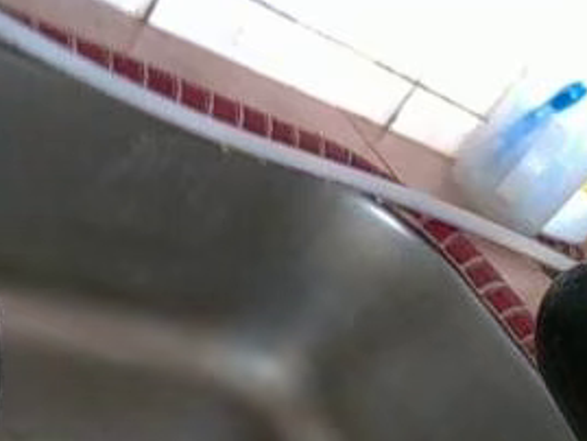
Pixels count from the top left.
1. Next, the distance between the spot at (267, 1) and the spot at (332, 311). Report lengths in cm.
~18.4 centimeters
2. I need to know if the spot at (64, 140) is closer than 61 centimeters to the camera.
yes
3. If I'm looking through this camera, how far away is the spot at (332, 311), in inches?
~20.3 inches
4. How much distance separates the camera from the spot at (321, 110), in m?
~0.549 meters
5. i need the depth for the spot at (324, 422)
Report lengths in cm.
~51.6 centimeters
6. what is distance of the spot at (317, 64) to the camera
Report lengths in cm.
~55.5 centimeters
